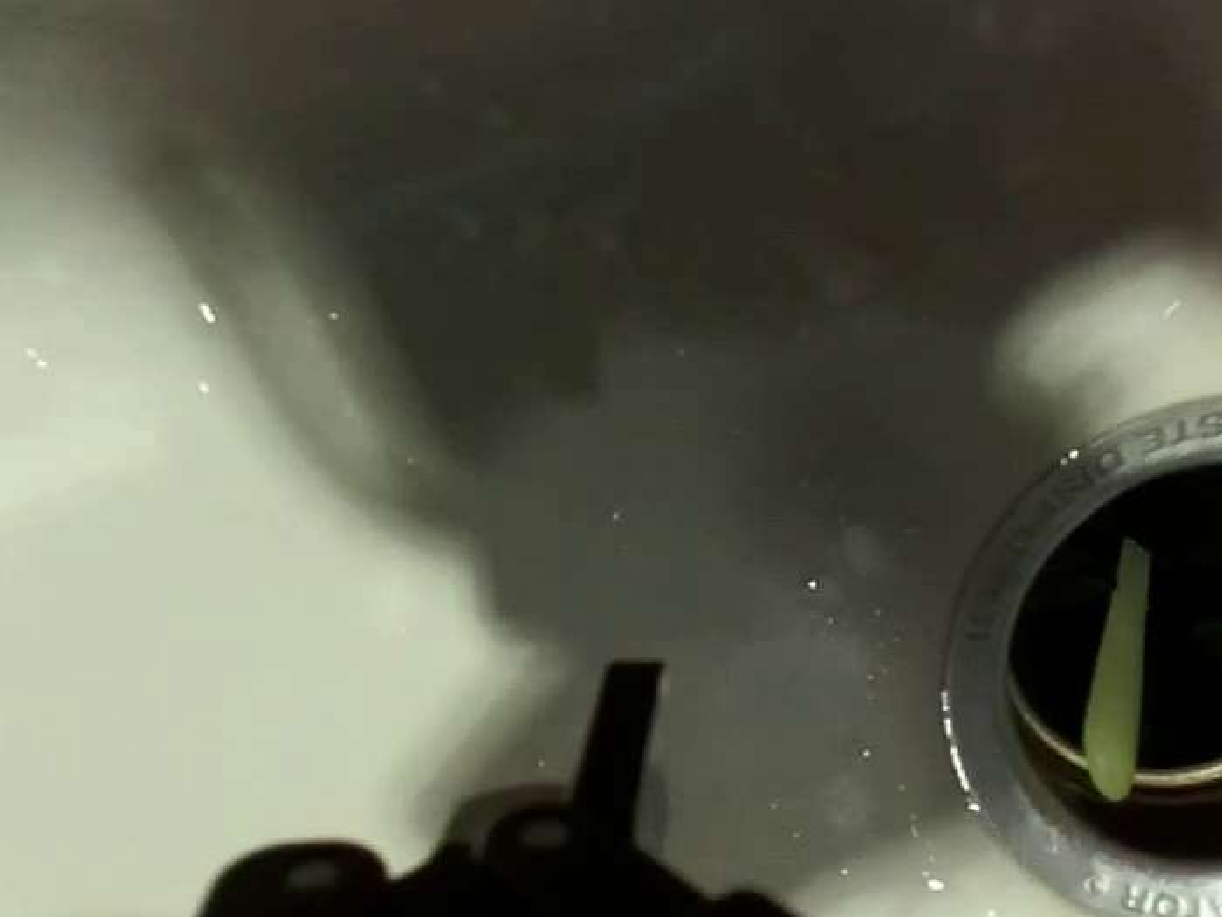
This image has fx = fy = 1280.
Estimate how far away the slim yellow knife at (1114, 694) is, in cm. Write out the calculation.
True size ≈ 5.6 cm
Edge pixels: (1106, 800), (1126, 539)
Apparent size = √((1126 − 1106)² + (800 − 539)²) = 262 px
Distance from the camera = focal length × true size / apparent size = 1280 × 5.6 / 262 = 27.4 cm
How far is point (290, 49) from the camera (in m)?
0.223
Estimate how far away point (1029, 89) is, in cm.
22.6
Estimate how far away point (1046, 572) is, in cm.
25.5
